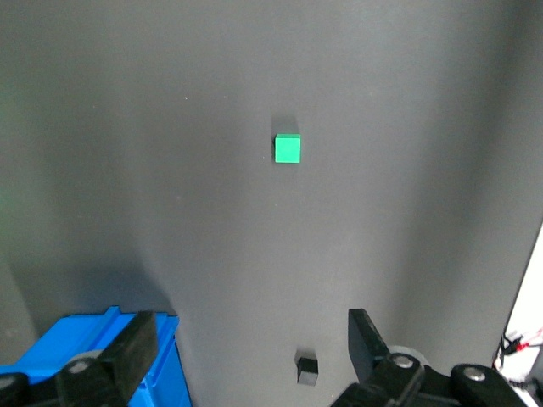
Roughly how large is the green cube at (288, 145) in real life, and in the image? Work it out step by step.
True size ≈ 3.9 cm
Edges: (288, 134), (288, 162)
Apparent size = 162 - 134 = 28 px
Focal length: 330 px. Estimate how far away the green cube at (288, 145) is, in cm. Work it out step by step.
Depth = focal length * true size / apparent size = 330 * 3.9 / 28 = 46.0 cm
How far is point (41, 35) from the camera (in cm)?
46.0
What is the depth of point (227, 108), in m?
0.480
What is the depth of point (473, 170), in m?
0.486
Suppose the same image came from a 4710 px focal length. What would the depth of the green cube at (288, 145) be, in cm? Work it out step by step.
Depth = focal length * true size / apparent size = 4710 * 3.9 / 28 = 656.0 cm
